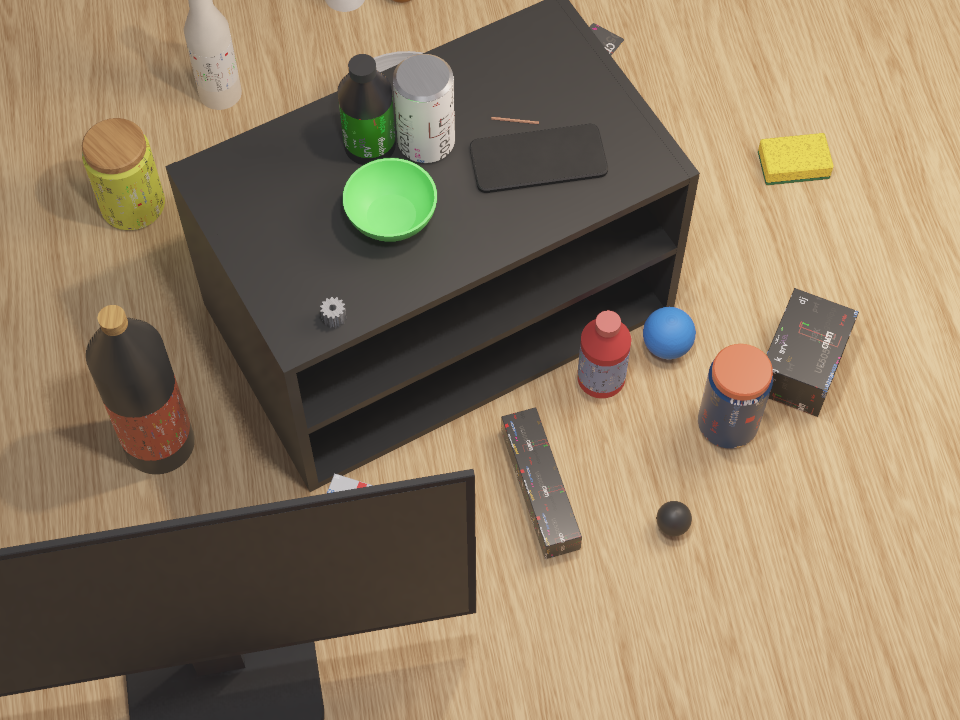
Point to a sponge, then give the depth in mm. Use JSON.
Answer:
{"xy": [795, 159], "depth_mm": 2291}

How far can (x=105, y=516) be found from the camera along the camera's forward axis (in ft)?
6.80

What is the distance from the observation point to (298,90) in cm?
238.5

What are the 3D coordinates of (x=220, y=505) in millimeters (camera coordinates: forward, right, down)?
(2081, -317, 178)

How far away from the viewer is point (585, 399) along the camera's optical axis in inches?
84.64

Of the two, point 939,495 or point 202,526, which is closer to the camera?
point 202,526

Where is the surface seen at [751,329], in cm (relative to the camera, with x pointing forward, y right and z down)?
(219.8, 35.0, -3.9)

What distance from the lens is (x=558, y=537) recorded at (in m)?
2.02

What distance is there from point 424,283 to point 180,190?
305mm

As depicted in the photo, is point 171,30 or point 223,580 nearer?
point 223,580

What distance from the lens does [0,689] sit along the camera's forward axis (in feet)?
6.10

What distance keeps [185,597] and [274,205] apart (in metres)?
0.46

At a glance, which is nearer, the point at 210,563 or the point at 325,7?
the point at 210,563

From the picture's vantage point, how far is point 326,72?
2401 millimetres

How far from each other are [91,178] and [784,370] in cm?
91.1

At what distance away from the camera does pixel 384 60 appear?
2.34m

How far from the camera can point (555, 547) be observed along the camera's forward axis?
202.1cm

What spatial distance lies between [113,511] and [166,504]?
65mm
